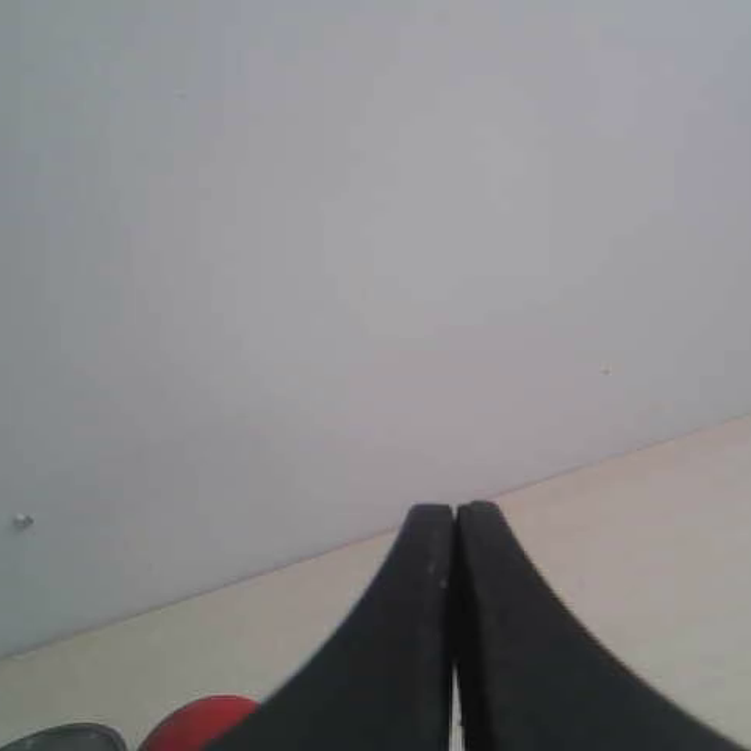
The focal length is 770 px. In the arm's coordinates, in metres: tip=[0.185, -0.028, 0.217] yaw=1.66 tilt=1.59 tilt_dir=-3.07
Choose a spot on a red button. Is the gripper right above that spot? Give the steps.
Red button: pixel (201, 725)
Spot straight below the gripper: below the image
Gap right in the image ≈ -0.203 m
Gap up in the image ≈ 0.222 m
Image right, in the arm's axes = (cos(yaw), sin(yaw)) = (cos(1.66), sin(1.66)) = (-0.089, 0.996)
Image up, in the arm's axes = (-sin(yaw), cos(yaw)) = (-0.996, -0.089)
Move = gap right × image right + gap up × image up = -0.203 × (-0.089, 0.996) + 0.222 × (-0.996, -0.089) = (-0.203, -0.222) m
Target = tip + move = (0.185, -0.028) + (-0.203, -0.222) = (-0.018, -0.250) m
Length of the move = √((-0.203)² + (-0.222)²) = 0.301 m
Lined up (within 0.02 m)? 0.301 ≥ 0.02, so no
